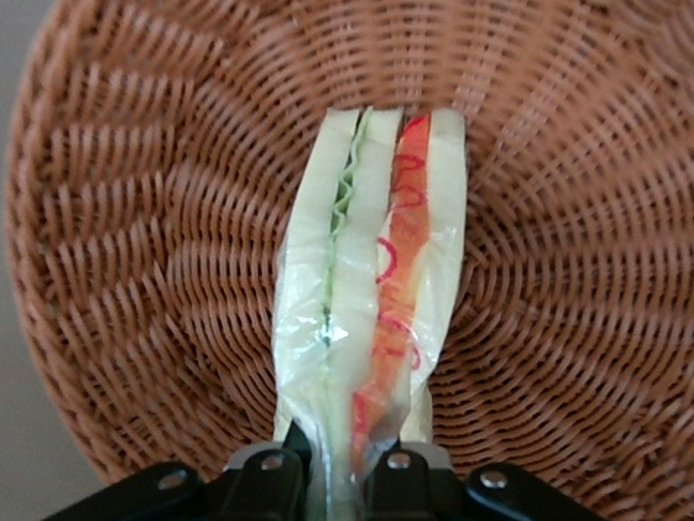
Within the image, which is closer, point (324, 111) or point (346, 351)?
point (346, 351)

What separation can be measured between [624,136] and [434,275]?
8.6 cm

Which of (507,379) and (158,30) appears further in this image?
(507,379)

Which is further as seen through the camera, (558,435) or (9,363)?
(9,363)

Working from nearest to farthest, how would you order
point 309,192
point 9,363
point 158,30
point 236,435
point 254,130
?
point 309,192, point 158,30, point 254,130, point 236,435, point 9,363

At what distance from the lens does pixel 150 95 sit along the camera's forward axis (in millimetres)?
213

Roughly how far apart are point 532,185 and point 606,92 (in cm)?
4.0

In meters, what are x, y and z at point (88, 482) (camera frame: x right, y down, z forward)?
(-0.136, 0.117, 0.316)

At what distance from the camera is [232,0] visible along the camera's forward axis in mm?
198

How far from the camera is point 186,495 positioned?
0.111m

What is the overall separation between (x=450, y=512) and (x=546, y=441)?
136 mm

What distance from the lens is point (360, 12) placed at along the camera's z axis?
0.199 meters

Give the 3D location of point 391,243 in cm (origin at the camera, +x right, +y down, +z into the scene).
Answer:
(1.3, -0.5, 16.4)

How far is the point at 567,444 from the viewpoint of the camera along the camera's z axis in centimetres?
22.8

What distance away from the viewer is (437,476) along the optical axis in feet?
0.400

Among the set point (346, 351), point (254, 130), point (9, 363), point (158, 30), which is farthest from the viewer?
point (9, 363)

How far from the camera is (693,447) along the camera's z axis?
19.8 cm

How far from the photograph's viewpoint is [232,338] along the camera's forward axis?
249mm

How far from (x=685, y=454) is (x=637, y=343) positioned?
0.044 meters

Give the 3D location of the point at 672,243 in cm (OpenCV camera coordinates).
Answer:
(11.5, -0.6, 19.2)

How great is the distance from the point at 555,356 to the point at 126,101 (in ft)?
0.613

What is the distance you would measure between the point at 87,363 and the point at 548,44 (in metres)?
0.211

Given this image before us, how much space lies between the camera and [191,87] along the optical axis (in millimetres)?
221
